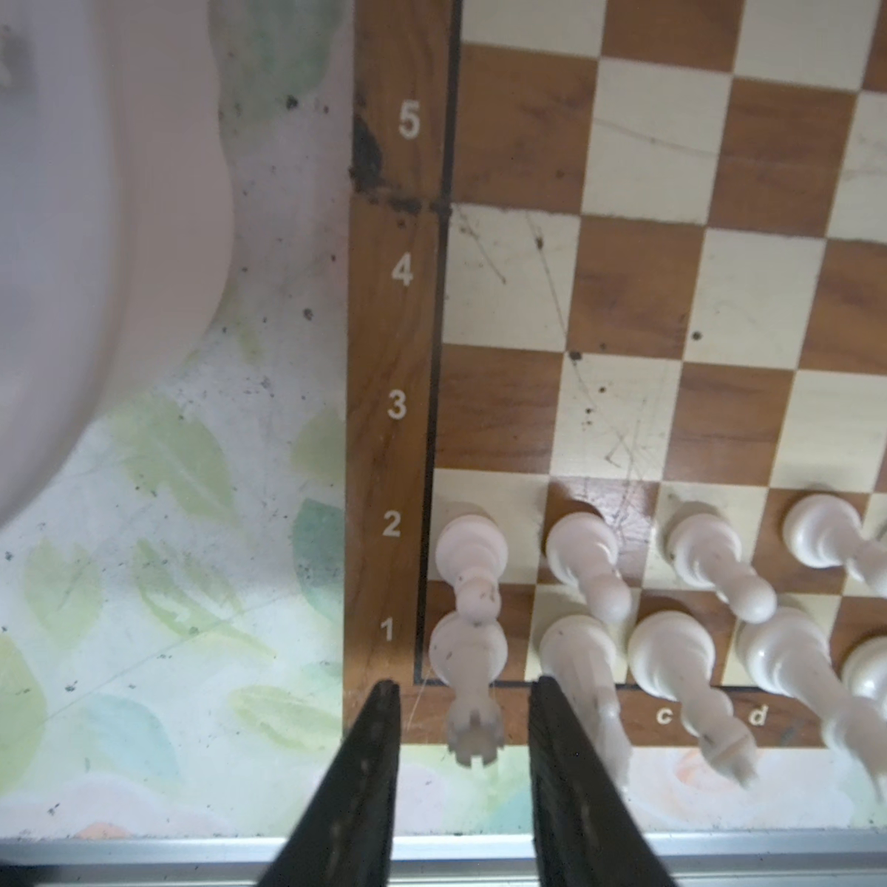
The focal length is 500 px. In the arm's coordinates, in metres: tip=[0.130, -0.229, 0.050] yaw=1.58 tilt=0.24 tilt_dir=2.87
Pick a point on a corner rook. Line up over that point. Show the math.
Corner rook: pixel (467, 649)
Going straight down, the gripper lands at: (463, 715)
Error right in the image: about 0.002 m
Error up in the image: about 0.003 m
Image right, in the arm's axes = (cos(yaw), sin(yaw)) = (cos(1.58), sin(1.58)) = (-0.009, 1.000)
Image up, in the arm's axes = (-sin(yaw), cos(yaw)) = (-1.000, -0.009)
Move = error right * image right + error up * image up = 0.002 * (-0.009, 1.000) + 0.003 * (-1.000, -0.009) = (-0.003, 0.002) m
Target = tip + move = (0.130, -0.229) + (-0.003, 0.002) = (0.127, -0.227) m
Length of the move = sqrt((-0.003)^2 + 0.002^2) = 0.004 m
Lined up before moving (within 0.02 m)? 0.004 < 0.02, so yes
